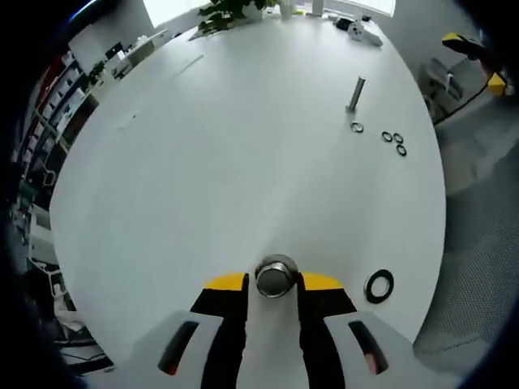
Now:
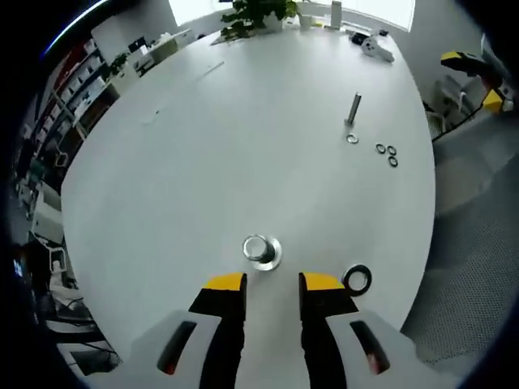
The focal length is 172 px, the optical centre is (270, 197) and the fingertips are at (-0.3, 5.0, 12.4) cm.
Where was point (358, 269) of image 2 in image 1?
[381, 274]
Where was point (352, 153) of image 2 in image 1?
[357, 143]
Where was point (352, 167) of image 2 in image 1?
[359, 160]
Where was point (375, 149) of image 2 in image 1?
[381, 137]
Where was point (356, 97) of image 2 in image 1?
[359, 81]
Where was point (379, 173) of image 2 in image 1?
[387, 163]
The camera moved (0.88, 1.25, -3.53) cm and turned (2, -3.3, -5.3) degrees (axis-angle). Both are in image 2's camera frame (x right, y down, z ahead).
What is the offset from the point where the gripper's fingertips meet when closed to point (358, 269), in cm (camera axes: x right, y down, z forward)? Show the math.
In image 1: (381, 274)
Lens distortion: too large to triangulate
Depth: about 15.9 cm
Right of the camera: about 9.6 cm
Down from the camera: about 7.9 cm
Offset = (right, down, depth) - fingertips = (9.6, 7.9, 15.9) - (-0.3, 5.0, 12.4) = (9.9, 2.9, 3.5) cm
Between the fingers? no
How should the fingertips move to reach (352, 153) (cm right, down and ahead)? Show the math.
In image 1: (357, 143)
Lens distortion: too large to triangulate
Depth: about 21.6 cm
Right of the camera: about 11.4 cm
Down from the camera: about -6.1 cm
Offset = (right, down, depth) - fingertips = (11.4, -6.1, 21.6) - (-0.3, 5.0, 12.4) = (11.7, -11.1, 9.2) cm
Between the fingers? no
